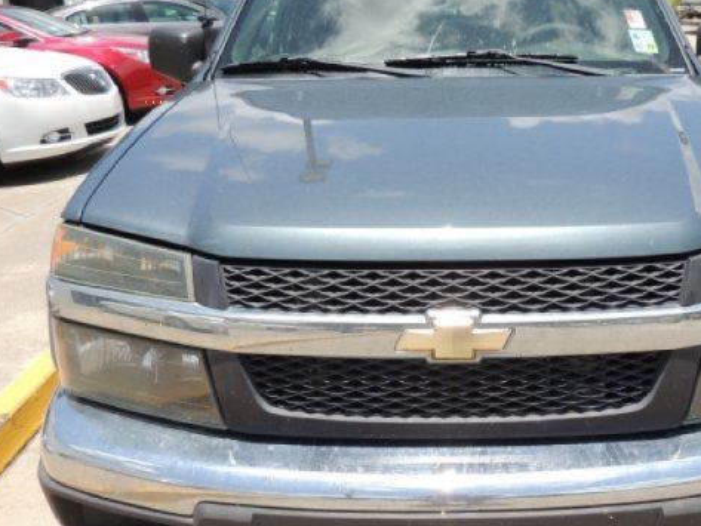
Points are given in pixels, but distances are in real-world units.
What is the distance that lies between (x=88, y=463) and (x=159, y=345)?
0.28m

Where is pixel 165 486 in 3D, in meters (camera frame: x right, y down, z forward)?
(-0.36, 0.44, 1.80)

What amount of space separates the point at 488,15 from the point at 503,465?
1.76 meters

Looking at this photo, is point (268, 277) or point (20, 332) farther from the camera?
point (20, 332)

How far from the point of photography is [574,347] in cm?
170

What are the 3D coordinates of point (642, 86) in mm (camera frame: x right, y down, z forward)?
(855, -518, 2517)

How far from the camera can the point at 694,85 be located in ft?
8.34

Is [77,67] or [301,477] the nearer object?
[301,477]

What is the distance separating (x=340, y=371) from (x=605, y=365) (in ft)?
1.78

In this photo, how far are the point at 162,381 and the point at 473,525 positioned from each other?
0.71 metres

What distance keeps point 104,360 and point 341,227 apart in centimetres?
61

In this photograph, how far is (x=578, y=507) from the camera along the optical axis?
1.66 m

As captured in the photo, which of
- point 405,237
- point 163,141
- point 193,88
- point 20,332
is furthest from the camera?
point 20,332

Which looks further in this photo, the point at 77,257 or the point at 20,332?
the point at 20,332

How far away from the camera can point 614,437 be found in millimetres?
1768

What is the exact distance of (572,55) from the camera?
2.83 meters

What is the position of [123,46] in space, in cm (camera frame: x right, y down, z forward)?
(-244, -235, 985)

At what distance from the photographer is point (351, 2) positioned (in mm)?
3060

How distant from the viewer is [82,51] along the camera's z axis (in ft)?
31.3

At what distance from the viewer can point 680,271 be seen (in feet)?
5.61

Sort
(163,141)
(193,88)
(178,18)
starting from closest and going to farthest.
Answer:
(163,141)
(193,88)
(178,18)

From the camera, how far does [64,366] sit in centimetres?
203

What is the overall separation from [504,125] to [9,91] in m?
6.17
